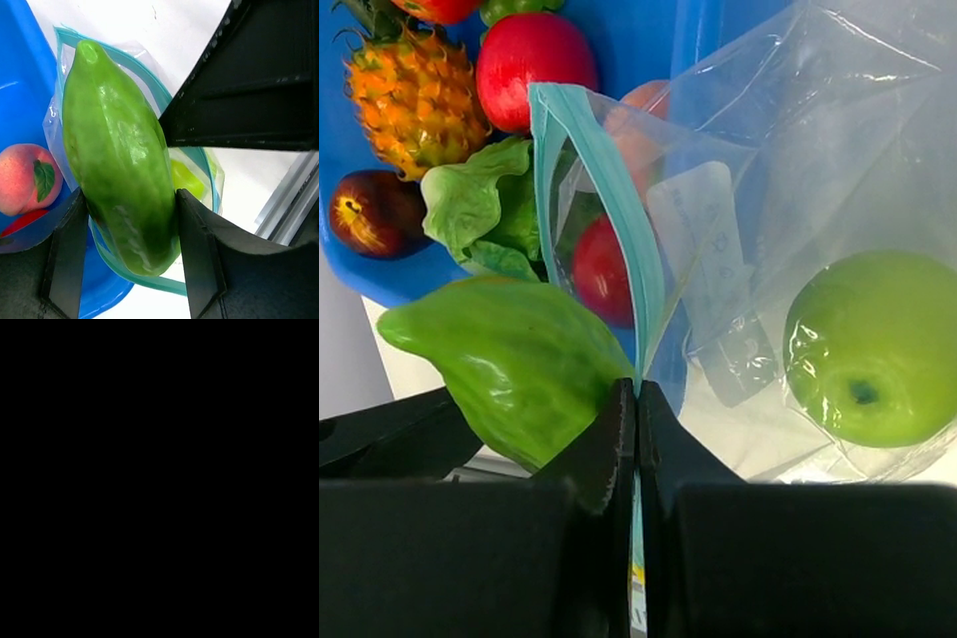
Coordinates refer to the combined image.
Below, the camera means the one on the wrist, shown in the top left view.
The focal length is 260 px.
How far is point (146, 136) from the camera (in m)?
0.11
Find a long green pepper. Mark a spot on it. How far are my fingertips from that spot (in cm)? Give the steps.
Where the fingertips would meet: at (136, 195), depth ≈ 14.9 cm
Long green pepper: at (119, 153), depth ≈ 10.5 cm
Ahead = object depth − fingertip depth = 10.5 − 14.9 = -4.4 cm
Right of the fingertips ≈ -0.6 cm
Down from the fingertips ≈ -2.3 cm
Straight-line distance = √(ahead² + right² + down²) = √((-4.4)² + (-0.6)² + (-2.3)²) = 5.0 cm
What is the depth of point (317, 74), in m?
0.08
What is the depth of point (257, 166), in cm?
35.6
